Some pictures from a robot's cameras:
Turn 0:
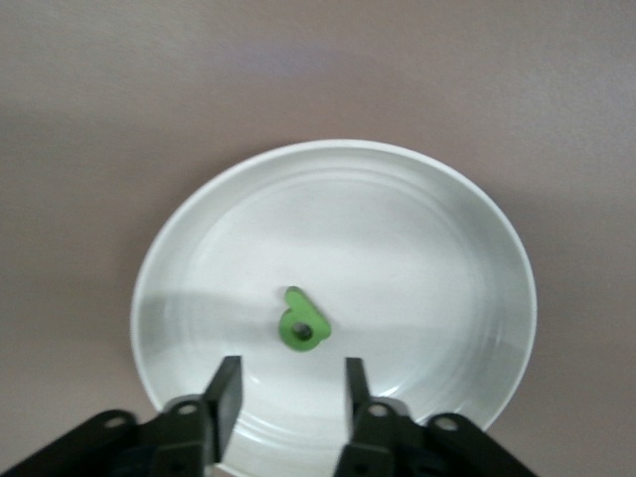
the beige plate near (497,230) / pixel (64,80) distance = 21 cm
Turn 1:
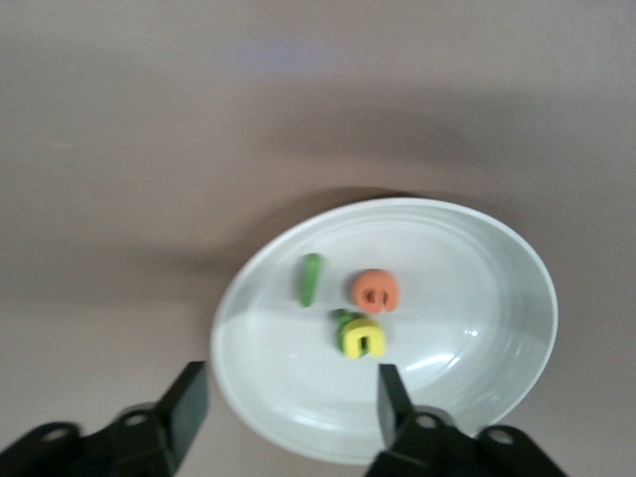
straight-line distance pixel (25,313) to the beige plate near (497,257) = 28 cm
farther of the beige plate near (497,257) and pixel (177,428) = the beige plate near (497,257)
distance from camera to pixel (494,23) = 17 cm
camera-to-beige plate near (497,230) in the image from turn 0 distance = 18 cm
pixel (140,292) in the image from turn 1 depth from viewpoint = 23 cm
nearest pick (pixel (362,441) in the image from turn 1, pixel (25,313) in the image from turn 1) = pixel (25,313) in the image from turn 1
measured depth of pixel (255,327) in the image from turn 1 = 23 cm
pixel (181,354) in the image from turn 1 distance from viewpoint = 25 cm
